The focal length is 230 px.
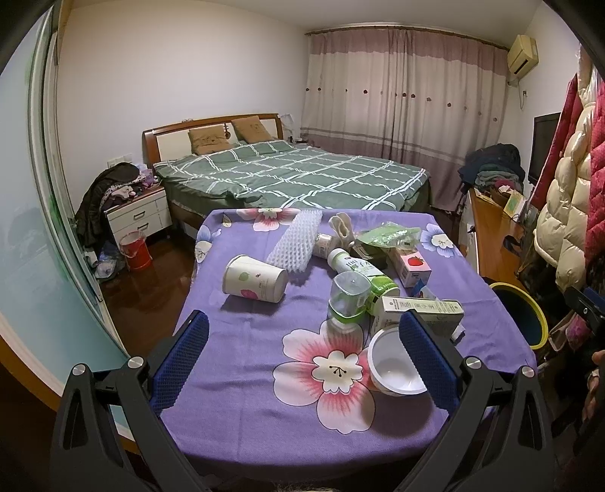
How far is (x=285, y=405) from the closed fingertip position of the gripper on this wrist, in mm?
173

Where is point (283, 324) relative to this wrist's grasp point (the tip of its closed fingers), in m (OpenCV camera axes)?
(-0.024, 0.075, 0.200)

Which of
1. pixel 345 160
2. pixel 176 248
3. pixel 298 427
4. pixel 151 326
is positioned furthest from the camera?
pixel 345 160

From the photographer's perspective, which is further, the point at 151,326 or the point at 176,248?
the point at 176,248

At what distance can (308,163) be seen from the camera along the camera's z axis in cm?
202.4

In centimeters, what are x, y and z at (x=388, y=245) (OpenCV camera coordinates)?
(17.2, -0.8, 42.6)

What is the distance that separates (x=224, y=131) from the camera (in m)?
2.298

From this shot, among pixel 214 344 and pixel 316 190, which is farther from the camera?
pixel 316 190

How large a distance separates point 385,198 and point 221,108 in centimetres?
220.1

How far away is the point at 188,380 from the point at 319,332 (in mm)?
194

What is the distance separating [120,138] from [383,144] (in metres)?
3.180

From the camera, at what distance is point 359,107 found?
279.0cm

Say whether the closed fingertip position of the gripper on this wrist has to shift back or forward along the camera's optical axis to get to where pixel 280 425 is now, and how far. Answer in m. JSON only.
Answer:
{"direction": "forward", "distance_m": 0.072}

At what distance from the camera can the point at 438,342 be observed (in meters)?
0.078

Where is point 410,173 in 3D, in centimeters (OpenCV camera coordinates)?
(100.8, -69.7, 187.0)

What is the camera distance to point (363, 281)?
30.9 centimetres

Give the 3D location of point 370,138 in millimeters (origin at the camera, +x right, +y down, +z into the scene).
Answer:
(996, -1572, 2915)

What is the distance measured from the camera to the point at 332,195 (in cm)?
127.6

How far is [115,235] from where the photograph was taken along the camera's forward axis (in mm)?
1466

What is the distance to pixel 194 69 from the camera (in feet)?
5.734

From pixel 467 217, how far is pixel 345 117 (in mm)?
2321

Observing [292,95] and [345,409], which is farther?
[292,95]

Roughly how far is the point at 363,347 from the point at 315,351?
67 mm

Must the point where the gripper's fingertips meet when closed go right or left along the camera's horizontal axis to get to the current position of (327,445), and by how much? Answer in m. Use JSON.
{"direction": "right", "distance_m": 0.029}

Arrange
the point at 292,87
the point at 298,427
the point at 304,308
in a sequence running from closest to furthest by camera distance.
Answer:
the point at 298,427 → the point at 304,308 → the point at 292,87

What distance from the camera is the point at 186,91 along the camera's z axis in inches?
71.91

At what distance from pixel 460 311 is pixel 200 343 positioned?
299 mm
